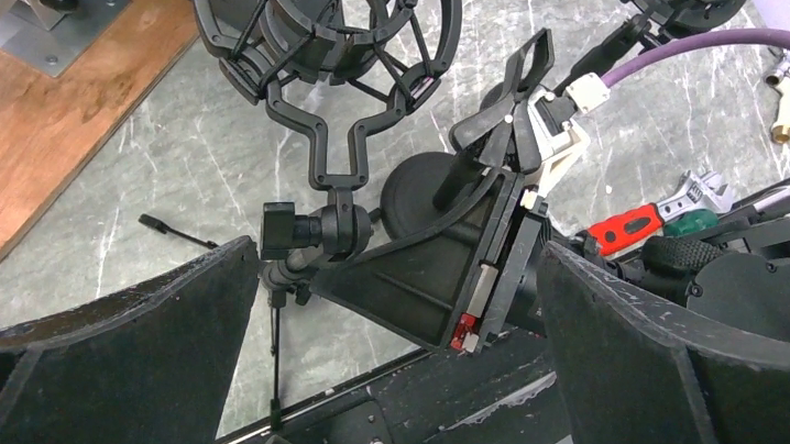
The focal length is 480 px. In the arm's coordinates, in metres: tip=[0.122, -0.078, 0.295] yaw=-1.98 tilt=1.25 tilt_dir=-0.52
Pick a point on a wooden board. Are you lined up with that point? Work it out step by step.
Wooden board: at (34, 121)
Going straight down, the gripper lands at: (306, 318)
Gap right in the image: about -0.232 m
Gap up in the image: about 0.145 m
Image right, in the arm's axes = (cos(yaw), sin(yaw)) = (cos(-1.98), sin(-1.98)) = (-0.398, -0.917)
Image up, in the arm's axes = (-sin(yaw), cos(yaw)) = (0.917, -0.398)
Move = gap right * image right + gap up * image up = -0.232 * (-0.398, -0.917) + 0.145 * (0.917, -0.398) = (0.225, 0.155) m
New position = tip + move = (0.122, -0.078) + (0.225, 0.155) = (0.347, 0.077) m
Distance to move = sqrt(0.225^2 + 0.155^2) = 0.273 m
Lined up (within 0.02 m)? 0.273 >= 0.02, so no
